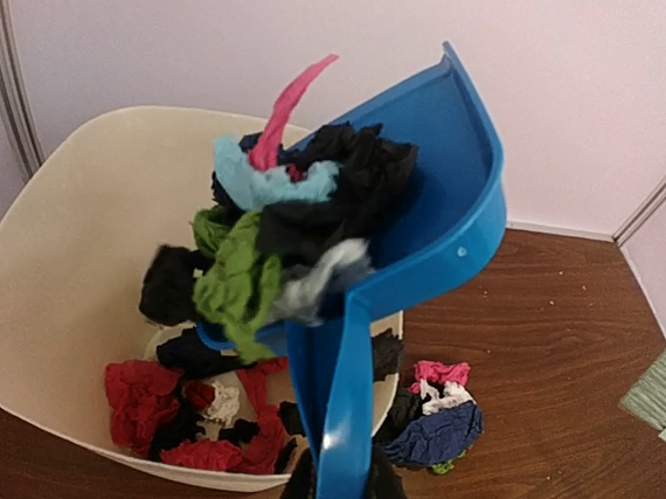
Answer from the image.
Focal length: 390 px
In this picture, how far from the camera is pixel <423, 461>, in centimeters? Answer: Around 36.5 centimeters.
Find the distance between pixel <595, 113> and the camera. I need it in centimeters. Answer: Close to 52.2 centimeters.
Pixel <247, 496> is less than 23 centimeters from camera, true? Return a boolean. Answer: False
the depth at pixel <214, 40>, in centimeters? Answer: 40.1 centimeters from the camera.
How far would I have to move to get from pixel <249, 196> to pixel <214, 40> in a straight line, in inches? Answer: The distance is about 14.6 inches.
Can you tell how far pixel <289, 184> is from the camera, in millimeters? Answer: Approximately 124 millimeters.
